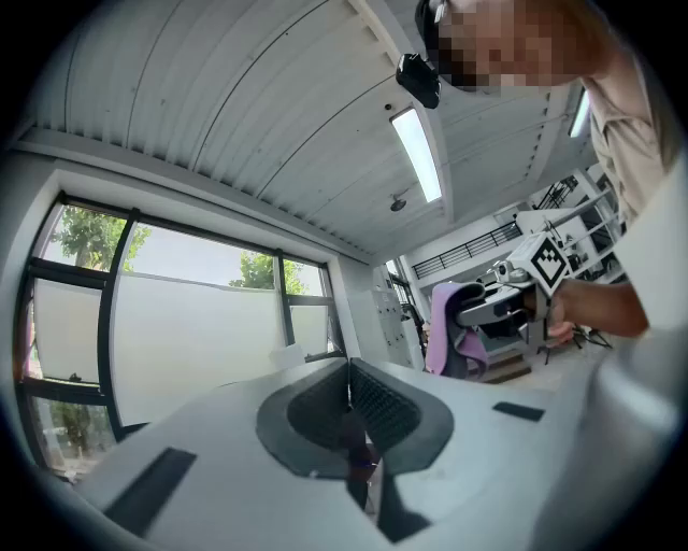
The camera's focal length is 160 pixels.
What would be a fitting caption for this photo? A fisheye view past a dark gripper shows a person holding a device in a bright room with large windows.
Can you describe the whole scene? A wide fisheye view looks up past dark textured gripper jaws into a bright indoor space with a ribbed pale ceiling and strip lights. On the right, a person with a pixelated face holds a device bearing a black-and-white marker, next to a purple and grey item. On the left, large dark-framed windows are partly covered by pale blinds, with trees visible outside.
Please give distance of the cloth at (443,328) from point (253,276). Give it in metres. About 2.05 metres.
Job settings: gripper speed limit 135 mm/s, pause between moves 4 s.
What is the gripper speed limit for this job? The gripper speed limit is 135 mm/s.
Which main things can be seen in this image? In view are dark gripper jaws, a person with a blurred face, a hand-held device with a black-and-white square marker, a purple and grey item, windows with pale blinds, ceiling lights and a railing.
